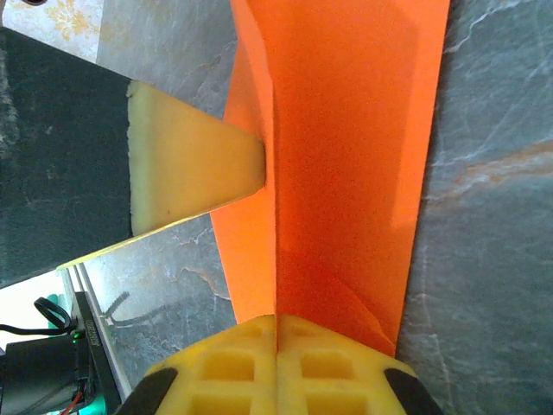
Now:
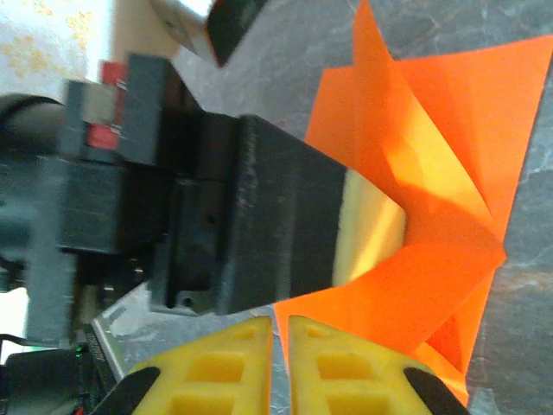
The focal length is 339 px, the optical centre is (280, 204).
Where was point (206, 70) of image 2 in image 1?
[159, 26]
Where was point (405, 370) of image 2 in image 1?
on the gripper
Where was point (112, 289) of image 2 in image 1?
moved
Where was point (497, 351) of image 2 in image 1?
[441, 282]
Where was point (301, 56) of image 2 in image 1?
out of view
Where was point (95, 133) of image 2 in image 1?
out of view
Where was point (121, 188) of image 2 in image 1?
out of view
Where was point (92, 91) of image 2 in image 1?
out of view
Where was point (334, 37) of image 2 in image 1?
out of view
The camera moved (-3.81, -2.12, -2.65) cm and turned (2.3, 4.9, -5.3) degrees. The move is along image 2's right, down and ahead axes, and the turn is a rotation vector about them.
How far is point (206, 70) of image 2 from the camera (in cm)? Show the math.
In image 1: (159, 26)
Lens distortion: small
With the camera's turn undone = (159, 26) rotated by (-2.3, -4.9, 5.3) degrees = (145, 26)
Shift in x = 145 - 206 = -61 px
Pixels from centre = 145 - 280 = -135 px
Depth = (focal length * move right - pixels from centre * move ahead) / shift = (339 * (-3.81) - (-135) * (-2.65)) / (-61) = (-1291.59 - 357.75) / (-61) = -1649.34 / (-61) = 27.0 cm
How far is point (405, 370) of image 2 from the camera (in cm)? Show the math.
In image 1: it moves with the camera, so can't triangulate
Depth by eye ~ 6.3 cm
